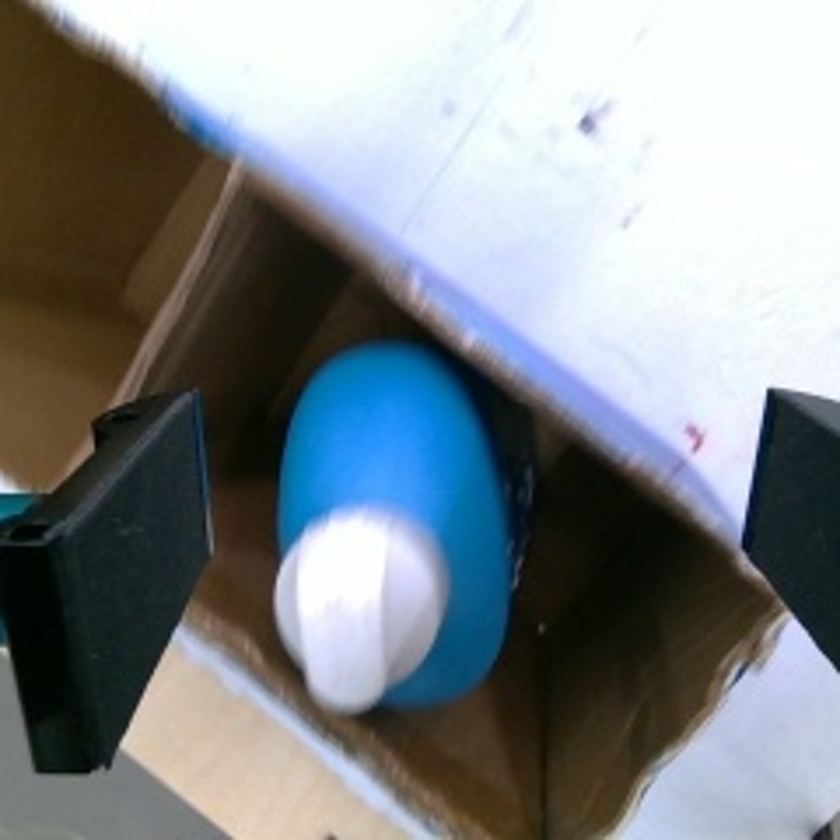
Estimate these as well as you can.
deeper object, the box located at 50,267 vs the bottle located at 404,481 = box
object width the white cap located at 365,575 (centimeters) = 3.1
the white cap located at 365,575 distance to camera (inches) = 5.1
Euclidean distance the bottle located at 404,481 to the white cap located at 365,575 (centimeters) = 2.6
